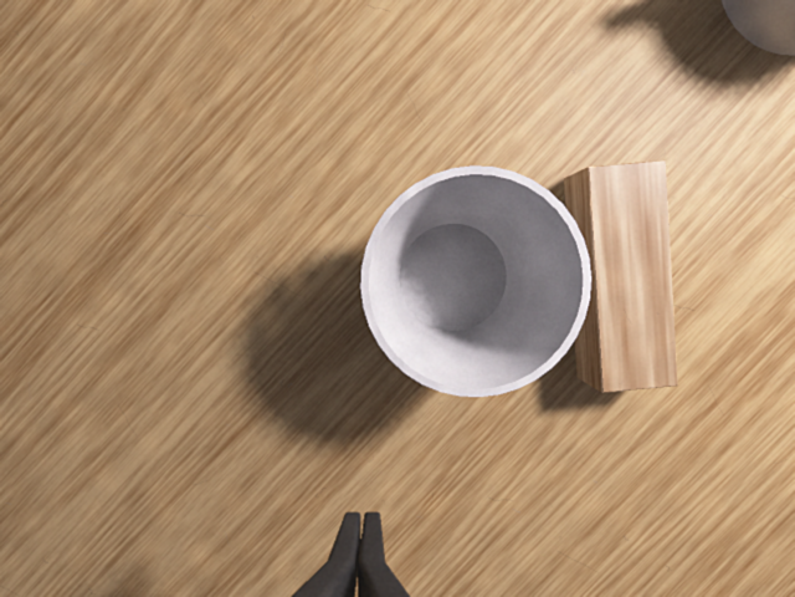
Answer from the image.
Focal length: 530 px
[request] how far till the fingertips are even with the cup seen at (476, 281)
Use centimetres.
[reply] 12.0
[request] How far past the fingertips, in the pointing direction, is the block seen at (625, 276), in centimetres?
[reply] 9.1
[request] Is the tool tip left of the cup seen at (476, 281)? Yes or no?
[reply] yes
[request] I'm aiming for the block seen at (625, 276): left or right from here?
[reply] right
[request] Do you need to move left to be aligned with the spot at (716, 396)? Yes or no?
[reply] no
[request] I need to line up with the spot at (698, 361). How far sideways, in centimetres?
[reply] right by 17.4
